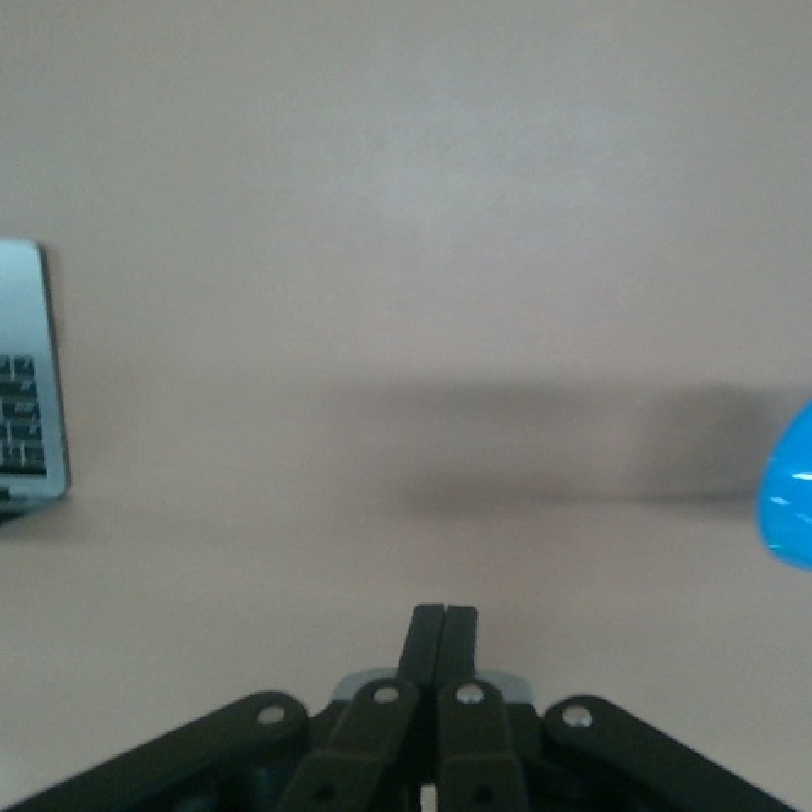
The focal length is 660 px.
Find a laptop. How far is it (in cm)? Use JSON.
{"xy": [7, 469], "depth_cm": 54.7}
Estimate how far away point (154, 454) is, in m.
0.555
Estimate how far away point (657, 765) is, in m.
0.097
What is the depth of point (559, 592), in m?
0.587
